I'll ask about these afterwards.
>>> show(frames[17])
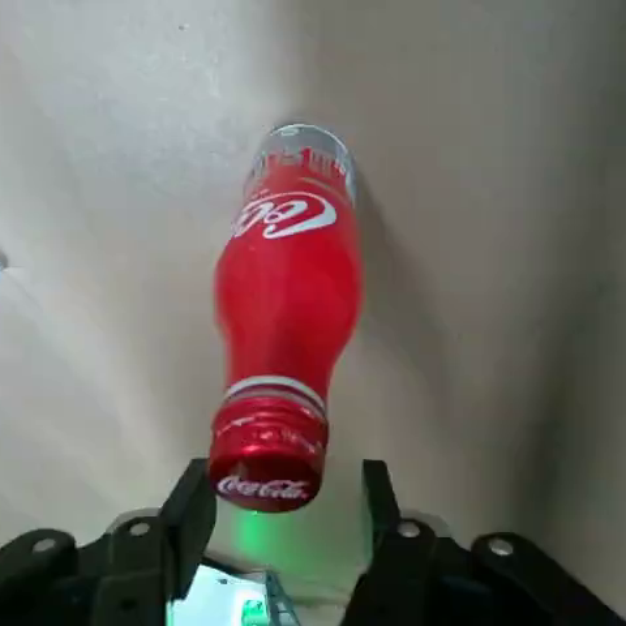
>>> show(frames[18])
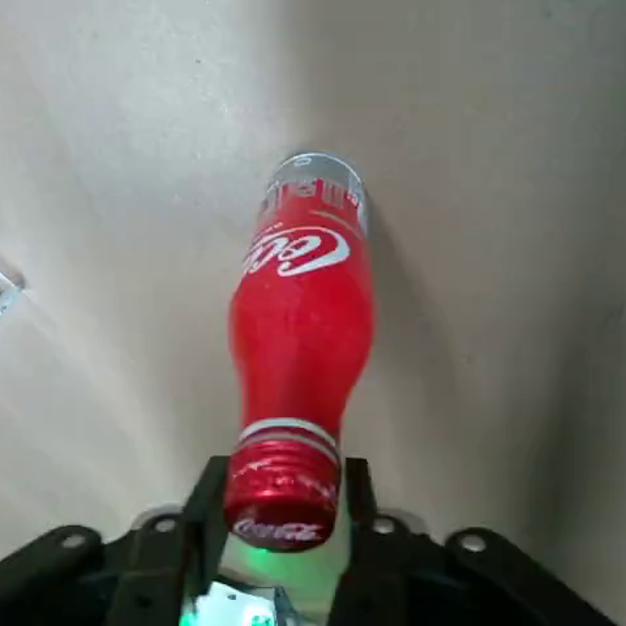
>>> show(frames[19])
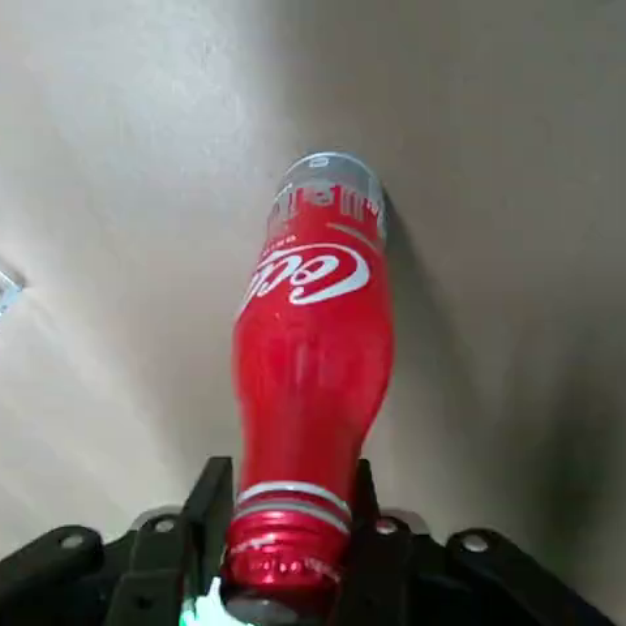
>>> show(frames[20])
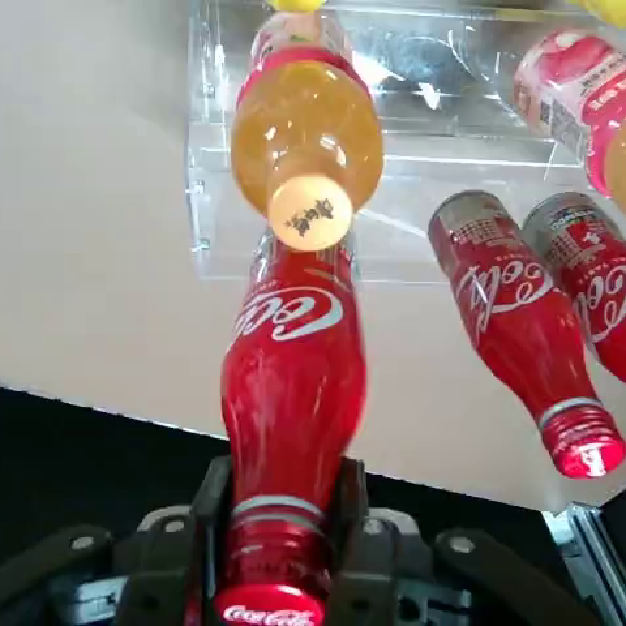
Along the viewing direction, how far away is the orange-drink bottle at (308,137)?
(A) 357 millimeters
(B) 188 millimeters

(B) 188 millimeters

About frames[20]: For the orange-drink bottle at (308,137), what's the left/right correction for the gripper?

right 4 millimeters

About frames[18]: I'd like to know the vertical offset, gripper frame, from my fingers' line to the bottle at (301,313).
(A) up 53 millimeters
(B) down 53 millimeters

(A) up 53 millimeters

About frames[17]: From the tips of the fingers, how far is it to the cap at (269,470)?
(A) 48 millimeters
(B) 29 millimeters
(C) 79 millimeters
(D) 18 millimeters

(A) 48 millimeters

